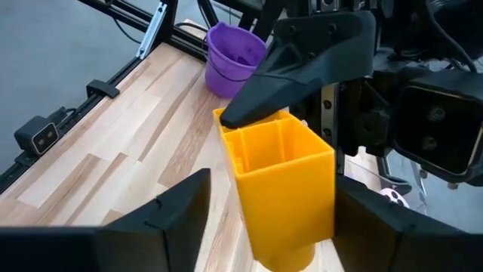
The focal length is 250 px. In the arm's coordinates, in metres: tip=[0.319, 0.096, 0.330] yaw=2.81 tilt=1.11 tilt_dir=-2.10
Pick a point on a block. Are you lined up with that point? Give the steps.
Block: pixel (283, 181)
Spot straight below the gripper: (266, 179)
Gap right in the image ≈ -0.007 m (measured parallel to the ground, though from here the point appears right of the landing spot)
Gap up in the image ≈ -0.017 m
Image right, in the arm's axes = (cos(yaw), sin(yaw)) = (cos(2.81), sin(2.81)) = (-0.946, 0.326)
Image up, in the arm's axes = (-sin(yaw), cos(yaw)) = (-0.326, -0.946)
Move = gap right × image right + gap up × image up = -0.007 × (-0.946, 0.326) + (-0.017) × (-0.326, -0.946) = (0.012, 0.014) m
Target = tip + move = (0.319, 0.096) + (0.012, 0.014) = (0.331, 0.110) m
Distance to move = √(0.012² + 0.014²) = 0.018 m
Lined up (within 0.02 m)? 0.018 < 0.02, so yes
